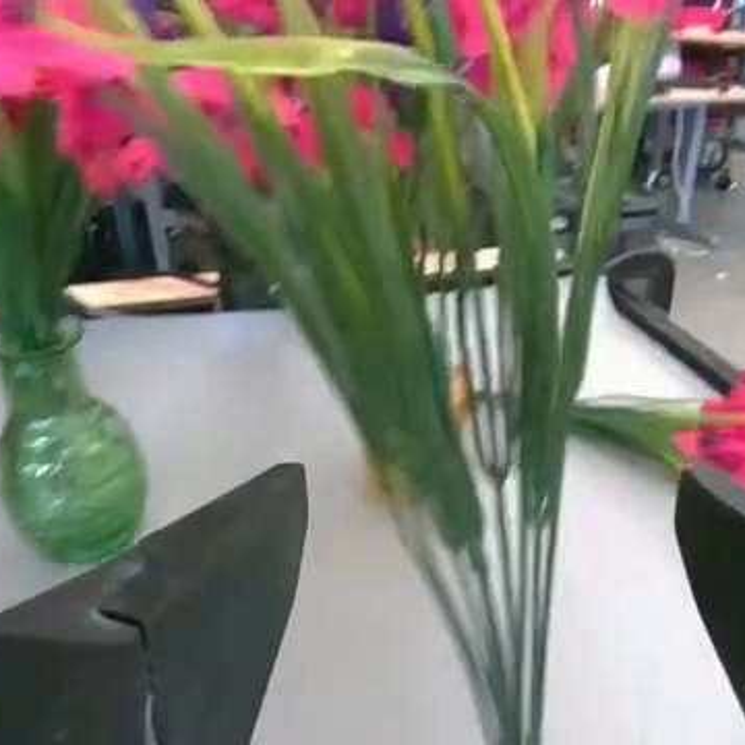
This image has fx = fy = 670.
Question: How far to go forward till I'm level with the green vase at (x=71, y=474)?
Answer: about 0.203 metres

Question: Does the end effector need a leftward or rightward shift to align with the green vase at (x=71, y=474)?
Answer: left

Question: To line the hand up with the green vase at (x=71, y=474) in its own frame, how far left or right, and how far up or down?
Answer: left: 0.197 metres / down: 0.111 metres

